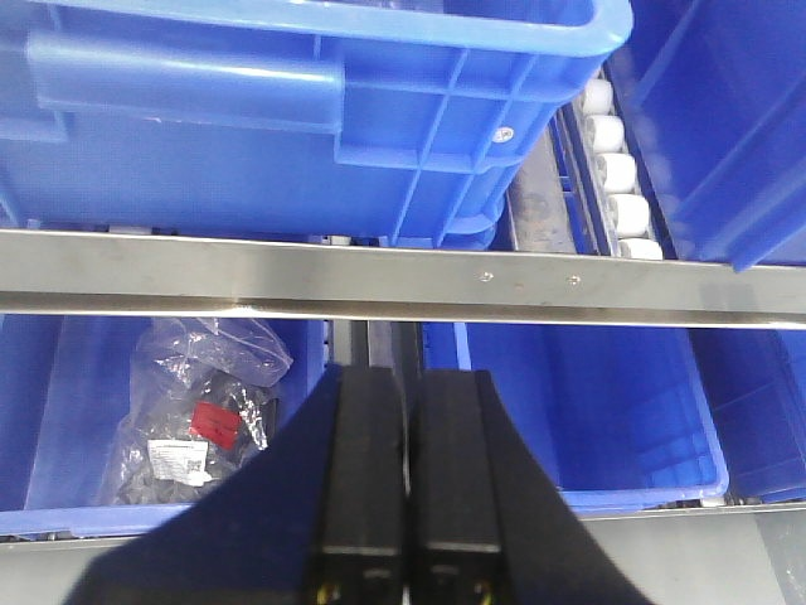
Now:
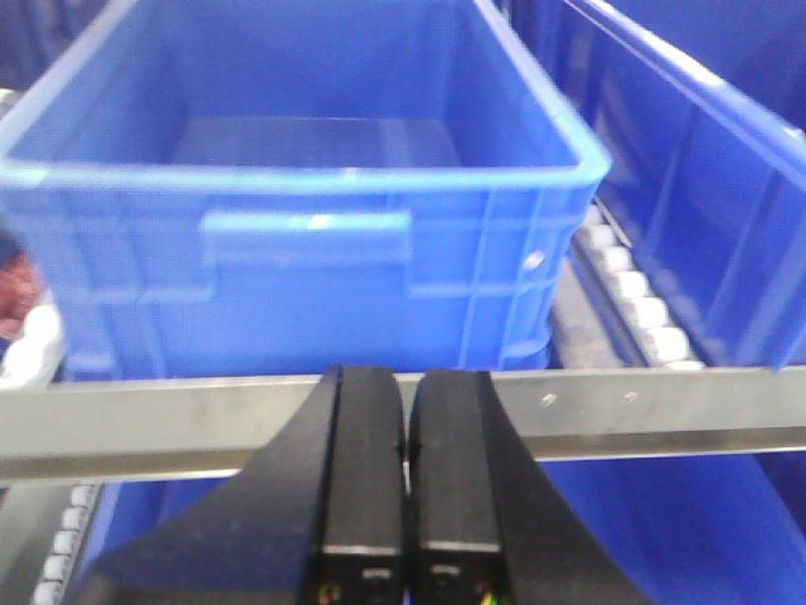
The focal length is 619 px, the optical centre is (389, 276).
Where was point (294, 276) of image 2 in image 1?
[178, 125]
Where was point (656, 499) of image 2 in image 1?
hidden
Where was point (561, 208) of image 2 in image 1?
[552, 77]
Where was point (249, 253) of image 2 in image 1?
[105, 99]
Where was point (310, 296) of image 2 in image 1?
[203, 150]
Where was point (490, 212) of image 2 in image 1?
[458, 74]
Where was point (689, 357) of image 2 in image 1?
[649, 233]
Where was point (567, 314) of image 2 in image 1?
[527, 178]
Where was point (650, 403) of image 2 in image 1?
[595, 285]
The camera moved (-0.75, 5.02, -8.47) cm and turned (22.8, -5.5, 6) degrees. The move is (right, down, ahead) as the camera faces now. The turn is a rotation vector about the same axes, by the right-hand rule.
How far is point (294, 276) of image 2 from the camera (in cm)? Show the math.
In image 1: (178, 125)
Lens distortion: small
Without the rotation = (178, 125) rotated by (-22.8, 5.5, -6) degrees = (243, 395)
Parallax in y = 395 - 276 = 119 px
Pixels from centre = 395 - 276 = 119 px
Depth = (focal length × move down - pixels from centre × move ahead) / parallax = (619 × 5.02 - 119 × (-8.47)) / 119 = (3107.38 - (-1007.93)) / 119 = 4115.31 / 119 = 34.6 cm
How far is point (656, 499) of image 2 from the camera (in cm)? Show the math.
In image 1: hidden, so can't triangulate
Depth ≈ 92.0 cm
